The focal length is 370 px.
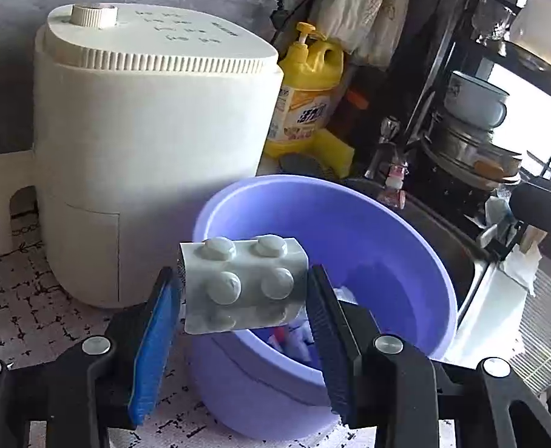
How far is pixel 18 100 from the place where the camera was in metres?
0.329

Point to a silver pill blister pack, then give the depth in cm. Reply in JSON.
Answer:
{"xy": [243, 288], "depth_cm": 12.2}

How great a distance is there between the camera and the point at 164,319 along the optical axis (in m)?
0.101

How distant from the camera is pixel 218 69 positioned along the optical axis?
0.756 feet

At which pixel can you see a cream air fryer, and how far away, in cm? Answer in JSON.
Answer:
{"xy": [150, 157], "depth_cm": 24.2}

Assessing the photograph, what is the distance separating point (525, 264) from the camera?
25.26 inches

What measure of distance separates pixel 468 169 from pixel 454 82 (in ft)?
0.626

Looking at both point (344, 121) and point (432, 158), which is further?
point (344, 121)

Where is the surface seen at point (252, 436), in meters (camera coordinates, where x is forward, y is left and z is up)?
(0.280, 0.015, -0.181)

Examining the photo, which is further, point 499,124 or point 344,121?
point 344,121

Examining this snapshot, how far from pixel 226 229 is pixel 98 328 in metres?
0.174

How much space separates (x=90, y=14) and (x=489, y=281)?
26.35 inches

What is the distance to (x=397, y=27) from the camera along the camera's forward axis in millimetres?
634

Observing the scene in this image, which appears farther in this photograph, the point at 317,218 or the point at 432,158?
the point at 432,158

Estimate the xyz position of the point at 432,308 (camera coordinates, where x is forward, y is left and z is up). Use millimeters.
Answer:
(264, -121, -66)

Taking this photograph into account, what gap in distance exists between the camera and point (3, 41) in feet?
0.898

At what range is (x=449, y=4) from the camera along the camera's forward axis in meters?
0.606

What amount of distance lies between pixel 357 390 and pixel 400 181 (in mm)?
559

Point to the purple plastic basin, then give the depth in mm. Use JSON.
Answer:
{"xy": [386, 253], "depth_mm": 322}

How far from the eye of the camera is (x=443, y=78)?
0.687 m
